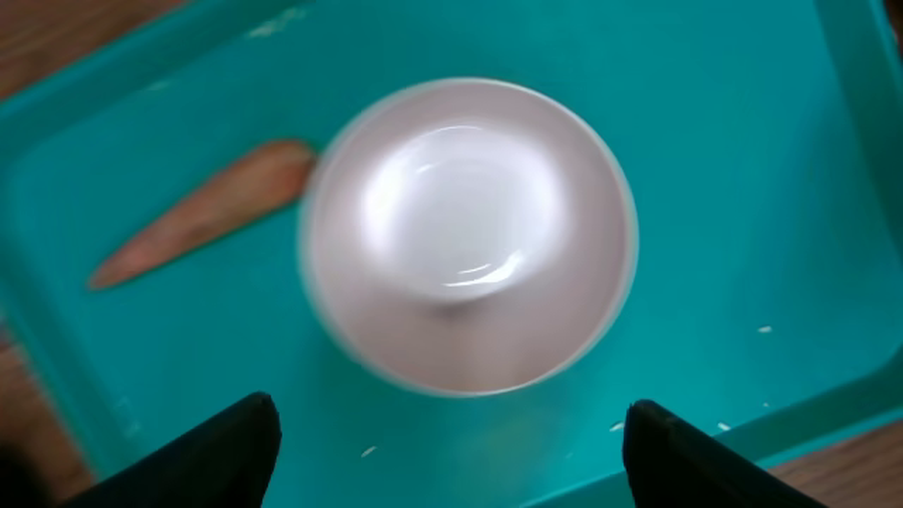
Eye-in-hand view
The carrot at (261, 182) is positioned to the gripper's left.
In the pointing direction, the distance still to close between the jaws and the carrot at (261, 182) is 11.1 centimeters.
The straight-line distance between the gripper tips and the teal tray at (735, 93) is 19.5 centimeters.
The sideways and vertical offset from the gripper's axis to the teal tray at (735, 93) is 12.6 centimeters right and 4.8 centimeters up.
